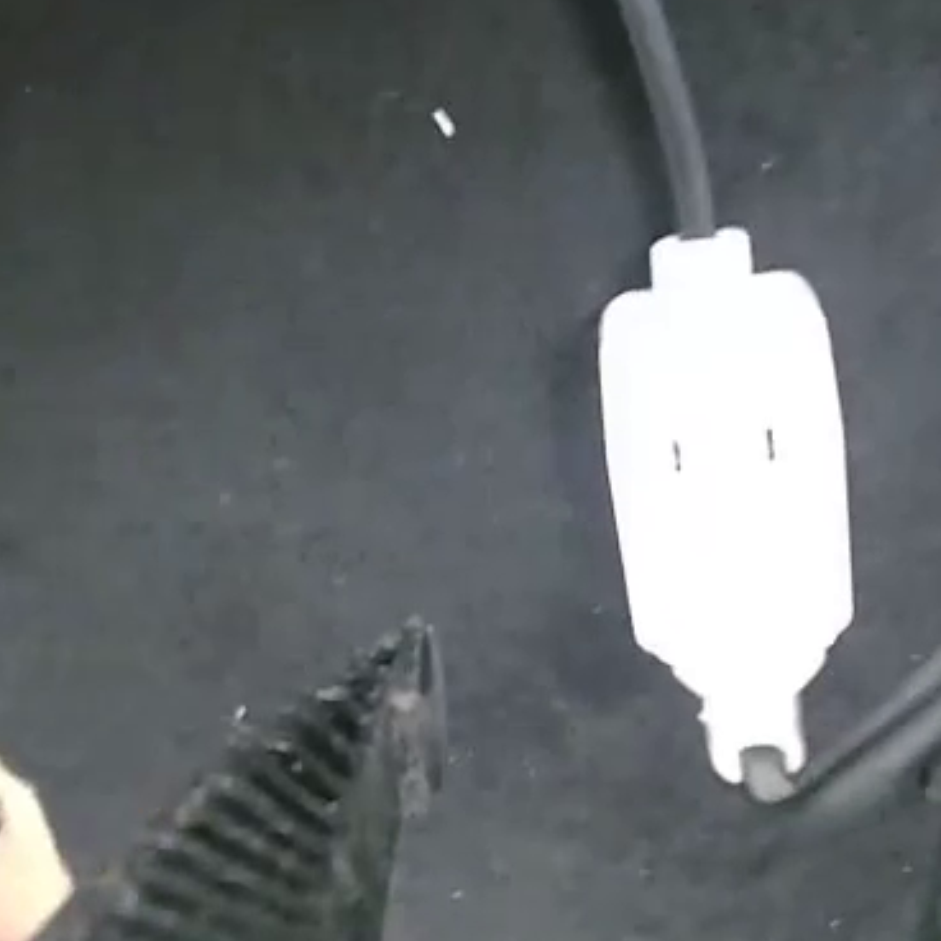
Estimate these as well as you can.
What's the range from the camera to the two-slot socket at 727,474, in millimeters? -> Roughly 150 mm
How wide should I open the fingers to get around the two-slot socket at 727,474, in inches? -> Roughly 1.2 in
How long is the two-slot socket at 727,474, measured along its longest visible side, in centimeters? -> Roughly 6.8 cm
